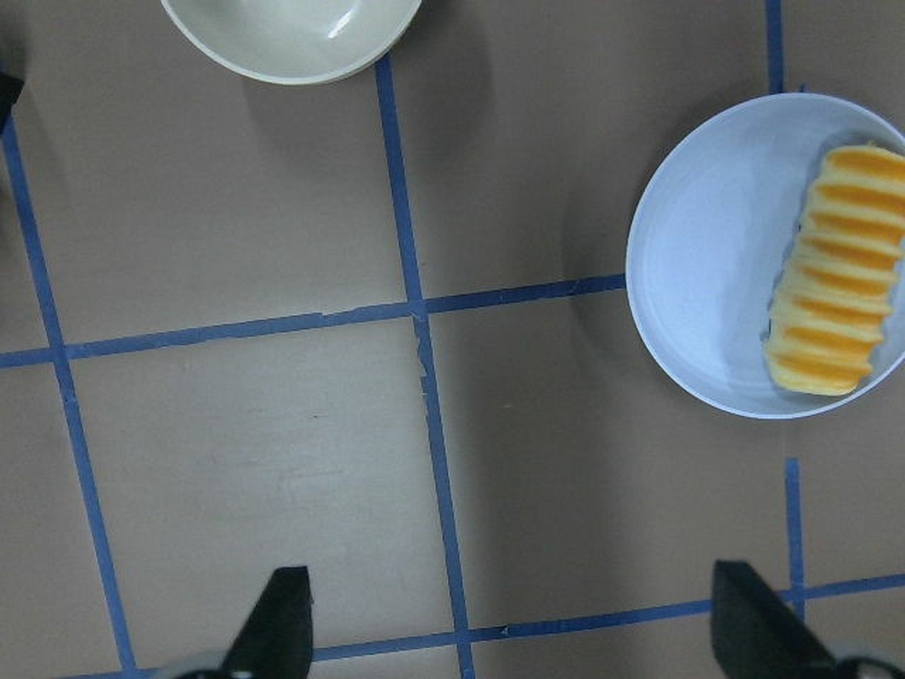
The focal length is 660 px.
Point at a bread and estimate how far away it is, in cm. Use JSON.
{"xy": [830, 307], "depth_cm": 39.1}
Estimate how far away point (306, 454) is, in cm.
44.7
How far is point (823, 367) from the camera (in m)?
0.399
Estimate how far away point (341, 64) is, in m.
0.374
